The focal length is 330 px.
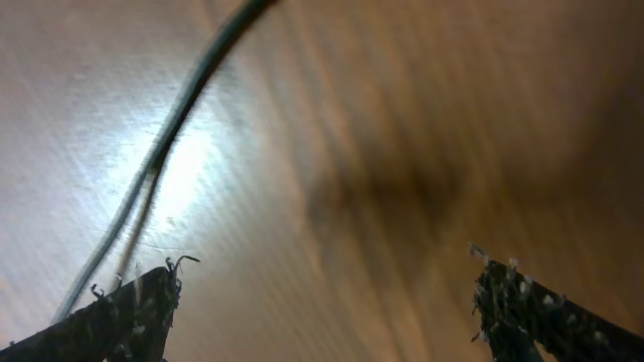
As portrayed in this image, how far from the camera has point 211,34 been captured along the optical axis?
0.13m

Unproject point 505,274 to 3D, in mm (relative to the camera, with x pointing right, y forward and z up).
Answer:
(50, 86, -25)

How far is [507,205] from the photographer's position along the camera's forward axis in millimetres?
137

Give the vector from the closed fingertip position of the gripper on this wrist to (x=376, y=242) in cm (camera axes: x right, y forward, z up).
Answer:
(2.6, 5.3, 0.6)

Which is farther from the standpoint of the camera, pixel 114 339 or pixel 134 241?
pixel 134 241

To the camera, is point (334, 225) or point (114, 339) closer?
point (114, 339)

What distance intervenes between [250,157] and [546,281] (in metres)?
0.14

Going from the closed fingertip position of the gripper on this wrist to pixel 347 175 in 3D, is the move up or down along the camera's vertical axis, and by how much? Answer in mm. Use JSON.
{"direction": "up", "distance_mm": 36}

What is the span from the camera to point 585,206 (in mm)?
134

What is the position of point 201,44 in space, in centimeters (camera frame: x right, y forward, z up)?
(-4.9, 13.5, 5.6)

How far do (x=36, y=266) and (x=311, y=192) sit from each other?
15.6 centimetres

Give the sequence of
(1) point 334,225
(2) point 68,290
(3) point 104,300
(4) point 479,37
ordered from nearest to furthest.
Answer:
1. (3) point 104,300
2. (4) point 479,37
3. (1) point 334,225
4. (2) point 68,290

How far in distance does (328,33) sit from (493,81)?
0.221 feet

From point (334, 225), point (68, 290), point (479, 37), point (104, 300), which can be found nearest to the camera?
point (104, 300)

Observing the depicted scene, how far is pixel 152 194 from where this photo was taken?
155 mm

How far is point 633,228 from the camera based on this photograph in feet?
0.44

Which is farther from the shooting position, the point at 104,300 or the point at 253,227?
the point at 253,227

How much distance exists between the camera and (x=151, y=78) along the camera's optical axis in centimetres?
14.1

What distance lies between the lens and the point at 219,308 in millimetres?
166

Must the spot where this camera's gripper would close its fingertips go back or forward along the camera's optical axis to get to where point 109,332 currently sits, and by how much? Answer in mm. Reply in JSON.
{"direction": "back", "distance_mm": 24}

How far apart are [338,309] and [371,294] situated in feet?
0.06

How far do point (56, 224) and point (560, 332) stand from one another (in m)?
0.21

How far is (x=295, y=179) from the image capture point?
145mm

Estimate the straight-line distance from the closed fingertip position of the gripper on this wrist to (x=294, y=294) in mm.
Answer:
69

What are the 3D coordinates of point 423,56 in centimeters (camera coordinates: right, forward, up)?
(4.1, 12.7, 4.8)

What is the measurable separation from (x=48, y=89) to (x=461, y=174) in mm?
188

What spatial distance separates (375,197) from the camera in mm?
143
